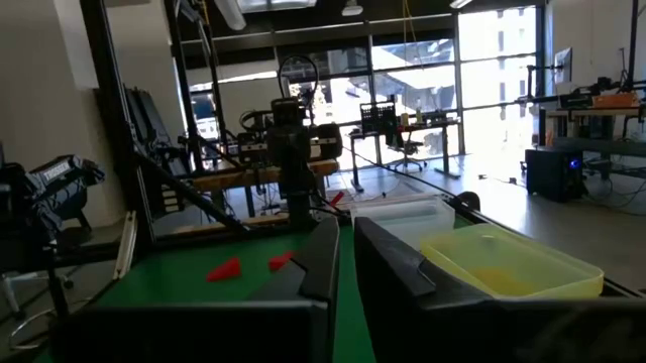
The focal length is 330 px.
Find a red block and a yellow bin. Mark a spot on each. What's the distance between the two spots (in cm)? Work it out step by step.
Red block: pixel (227, 271), depth ≈ 58.5 cm
Yellow bin: pixel (492, 257), depth ≈ 50.3 cm
Offset across the image ≈ 43.3 cm
Depth offset = 58.5 - 50.3 = 8.2 cm
Distance = sqrt(offset across the image^2 + depth offset^2) = sqrt(43.3^2 + 8.2^2) = 44.1 cm
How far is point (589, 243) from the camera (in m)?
2.28
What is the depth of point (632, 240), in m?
2.25
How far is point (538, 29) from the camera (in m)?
4.52
